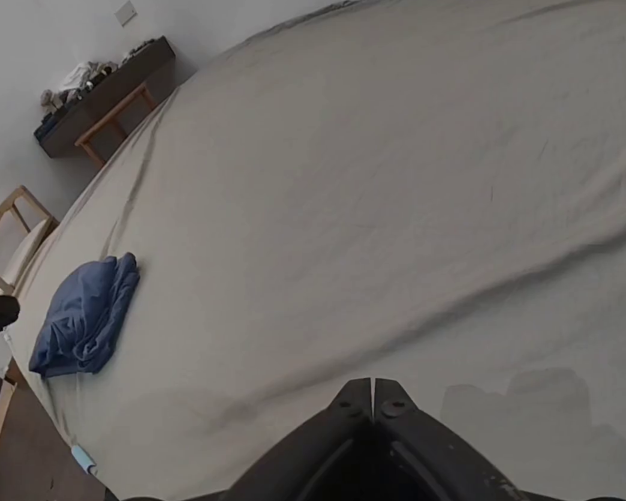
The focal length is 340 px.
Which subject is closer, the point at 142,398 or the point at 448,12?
the point at 142,398

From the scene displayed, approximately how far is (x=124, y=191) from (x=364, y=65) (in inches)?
24.61

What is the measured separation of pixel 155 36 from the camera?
60.41 inches

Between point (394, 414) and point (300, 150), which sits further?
point (300, 150)

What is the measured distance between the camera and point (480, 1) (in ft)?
2.14

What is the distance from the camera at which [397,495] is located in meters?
0.07

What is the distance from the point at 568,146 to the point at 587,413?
265mm

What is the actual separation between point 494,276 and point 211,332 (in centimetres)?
27.6

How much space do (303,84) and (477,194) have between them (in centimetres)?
51.5

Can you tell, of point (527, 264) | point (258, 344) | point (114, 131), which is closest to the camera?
point (527, 264)

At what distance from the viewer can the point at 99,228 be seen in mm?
697

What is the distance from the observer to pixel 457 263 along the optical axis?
0.26m

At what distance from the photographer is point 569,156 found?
0.26 meters

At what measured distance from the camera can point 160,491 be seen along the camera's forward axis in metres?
0.25

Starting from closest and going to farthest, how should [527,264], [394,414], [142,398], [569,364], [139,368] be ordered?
[394,414]
[569,364]
[527,264]
[142,398]
[139,368]

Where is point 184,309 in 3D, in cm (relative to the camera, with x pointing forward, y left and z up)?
(38.6, 15.3, -7.0)

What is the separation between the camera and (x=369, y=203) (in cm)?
35.1

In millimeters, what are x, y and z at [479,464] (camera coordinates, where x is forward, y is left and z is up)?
(59, -34, -48)

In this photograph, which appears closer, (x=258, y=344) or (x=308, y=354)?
(x=308, y=354)

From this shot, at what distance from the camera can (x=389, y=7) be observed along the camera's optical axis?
87.6cm

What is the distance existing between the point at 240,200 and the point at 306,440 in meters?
0.43

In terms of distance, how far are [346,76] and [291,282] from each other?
0.46 metres

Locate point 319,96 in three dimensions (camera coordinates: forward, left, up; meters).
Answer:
(0.588, -0.004, 0.281)
